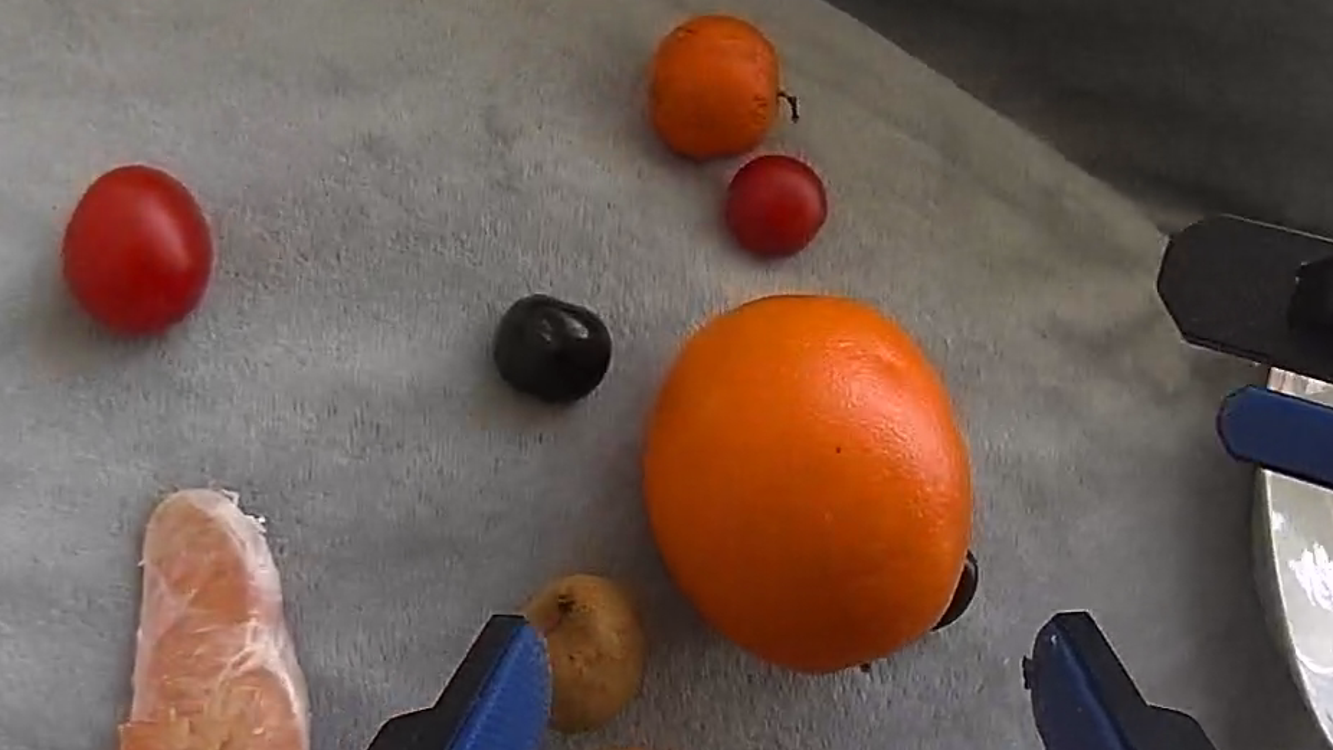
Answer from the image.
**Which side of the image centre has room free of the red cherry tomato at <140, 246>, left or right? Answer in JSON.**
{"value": "right"}

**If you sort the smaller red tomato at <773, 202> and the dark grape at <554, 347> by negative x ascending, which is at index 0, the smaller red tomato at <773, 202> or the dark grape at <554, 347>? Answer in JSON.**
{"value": "the smaller red tomato"}

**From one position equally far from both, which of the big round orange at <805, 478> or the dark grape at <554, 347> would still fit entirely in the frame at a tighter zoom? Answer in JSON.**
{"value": "the dark grape"}

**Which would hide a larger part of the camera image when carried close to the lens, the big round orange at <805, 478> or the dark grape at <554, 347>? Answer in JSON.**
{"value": "the big round orange"}

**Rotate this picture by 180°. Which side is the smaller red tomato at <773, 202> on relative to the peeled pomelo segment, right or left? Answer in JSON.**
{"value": "left"}

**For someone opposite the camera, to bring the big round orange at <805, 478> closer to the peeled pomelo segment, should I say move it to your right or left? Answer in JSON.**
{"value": "right"}

